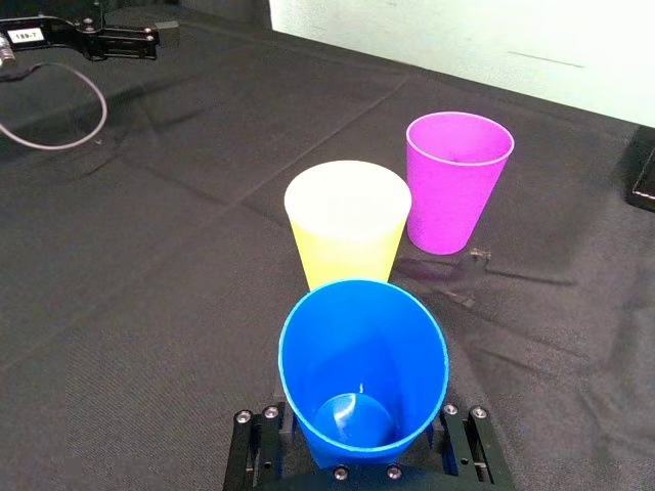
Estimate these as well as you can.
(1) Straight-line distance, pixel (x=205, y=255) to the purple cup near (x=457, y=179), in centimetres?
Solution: ~18.1 cm.
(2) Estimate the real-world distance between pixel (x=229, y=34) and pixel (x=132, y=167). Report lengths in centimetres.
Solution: ~37.5 cm.
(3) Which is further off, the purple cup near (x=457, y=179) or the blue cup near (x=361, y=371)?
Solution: The purple cup.
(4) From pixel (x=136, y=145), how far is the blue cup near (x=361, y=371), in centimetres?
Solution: ~34.0 cm.
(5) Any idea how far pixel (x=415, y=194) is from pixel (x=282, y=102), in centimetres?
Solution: ~26.5 cm.
